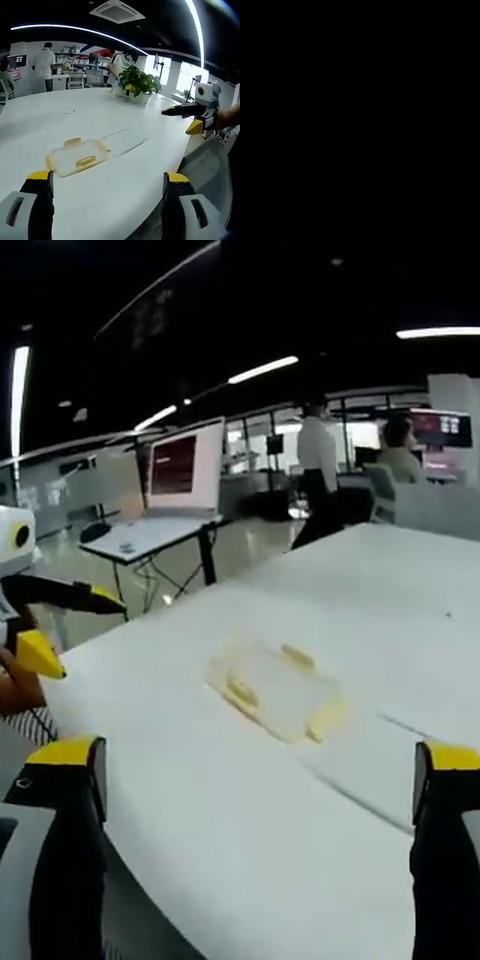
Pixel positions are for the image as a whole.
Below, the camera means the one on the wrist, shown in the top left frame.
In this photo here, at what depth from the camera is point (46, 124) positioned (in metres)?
0.401

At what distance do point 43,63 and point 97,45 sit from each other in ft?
15.462

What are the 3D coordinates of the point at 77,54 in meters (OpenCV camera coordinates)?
(-2.379, -3.889, 4.961)

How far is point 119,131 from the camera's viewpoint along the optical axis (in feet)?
1.564

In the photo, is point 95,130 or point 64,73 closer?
point 95,130

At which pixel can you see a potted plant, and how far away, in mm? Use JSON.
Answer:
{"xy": [138, 85], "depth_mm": 851}

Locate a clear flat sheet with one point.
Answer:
(123, 142)

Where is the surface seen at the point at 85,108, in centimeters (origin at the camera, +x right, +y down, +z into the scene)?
(-21.6, -7.1, 63.7)

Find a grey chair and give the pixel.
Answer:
(206, 165)

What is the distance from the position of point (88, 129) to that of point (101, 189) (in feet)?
0.911

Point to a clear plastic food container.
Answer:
(77, 157)

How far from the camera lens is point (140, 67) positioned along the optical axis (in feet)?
20.493

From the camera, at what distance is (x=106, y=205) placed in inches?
7.12

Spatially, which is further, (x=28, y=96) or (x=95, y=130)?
(x=28, y=96)

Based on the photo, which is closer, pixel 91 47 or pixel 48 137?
pixel 48 137

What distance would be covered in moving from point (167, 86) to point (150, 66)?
1596 mm

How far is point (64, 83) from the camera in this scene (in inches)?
106.92

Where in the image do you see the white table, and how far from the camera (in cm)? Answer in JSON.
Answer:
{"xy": [51, 125], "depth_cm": 40.8}

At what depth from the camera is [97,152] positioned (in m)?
0.329

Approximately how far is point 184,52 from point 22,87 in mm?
6219

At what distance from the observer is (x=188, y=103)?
29.2 centimetres

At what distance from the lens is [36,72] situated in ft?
5.459
